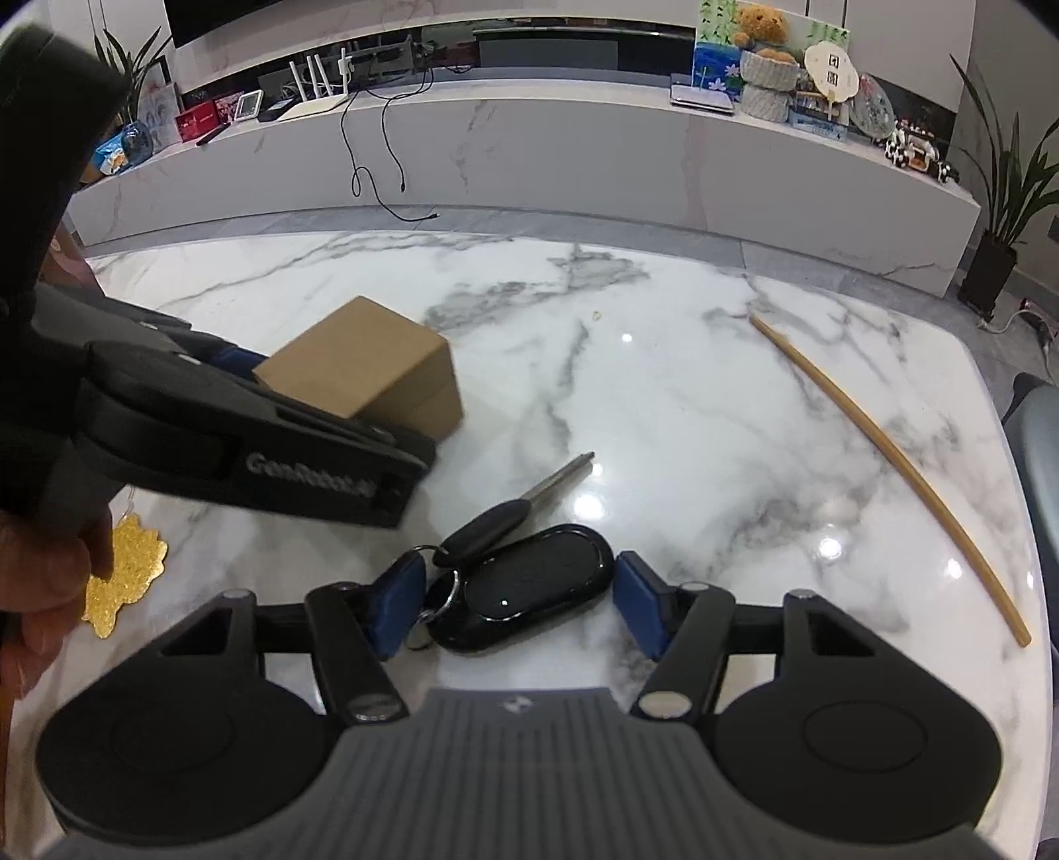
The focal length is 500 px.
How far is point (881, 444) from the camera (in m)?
0.187
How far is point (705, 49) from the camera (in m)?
0.864
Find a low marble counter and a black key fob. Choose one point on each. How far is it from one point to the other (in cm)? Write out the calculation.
Low marble counter: pixel (530, 153), depth: about 102.1 cm
Black key fob: pixel (537, 586), depth: about 14.9 cm
Offset across the image: about 73.0 cm
Depth offset = 102.1 - 14.9 = 87.2 cm
Straight-line distance = sqrt(offset across the image^2 + depth offset^2) = sqrt(73.0^2 + 87.2^2) = 113.7 cm
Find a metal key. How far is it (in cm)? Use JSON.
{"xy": [530, 500], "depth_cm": 18.2}
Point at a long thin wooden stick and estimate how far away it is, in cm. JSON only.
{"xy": [895, 456], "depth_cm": 18.1}
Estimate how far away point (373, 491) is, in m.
0.117
